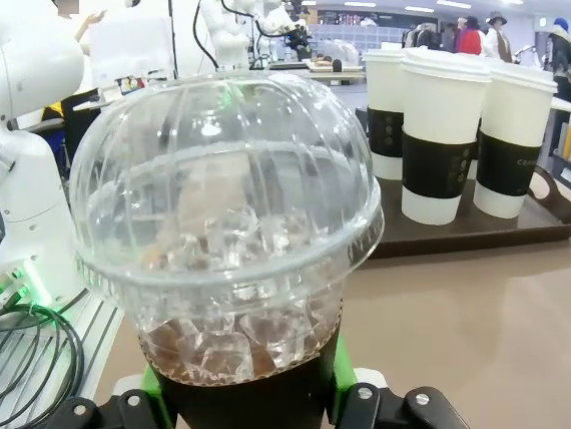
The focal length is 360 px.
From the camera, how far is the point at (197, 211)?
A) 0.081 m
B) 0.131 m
A) 0.081 m
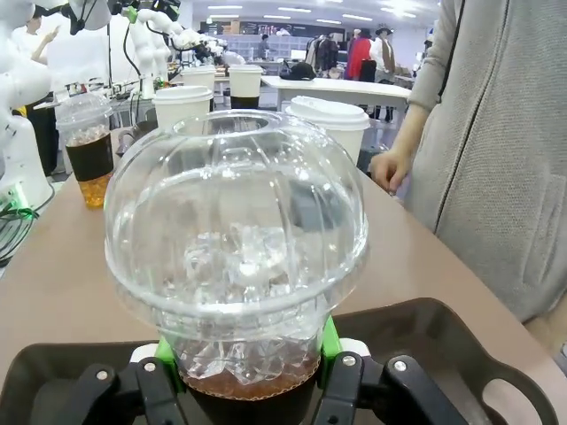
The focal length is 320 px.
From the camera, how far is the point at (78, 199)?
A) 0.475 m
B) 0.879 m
A) 0.475 m
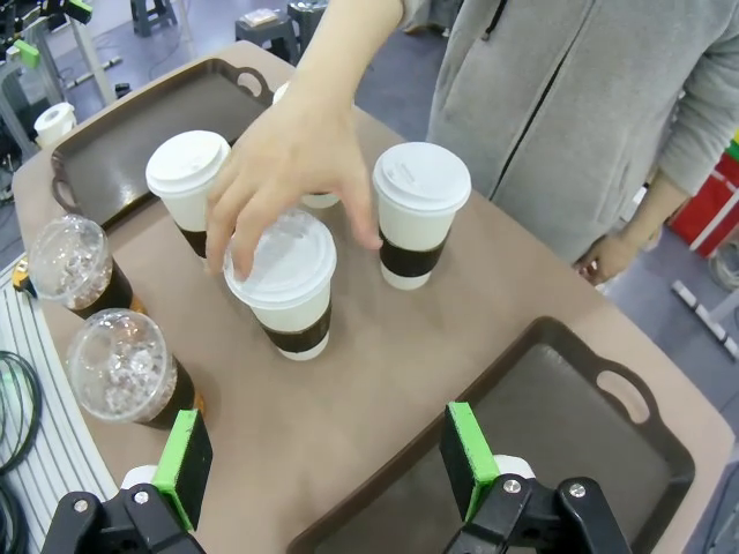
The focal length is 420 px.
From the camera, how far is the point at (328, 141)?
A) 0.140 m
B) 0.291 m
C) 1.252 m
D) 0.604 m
B) 0.291 m
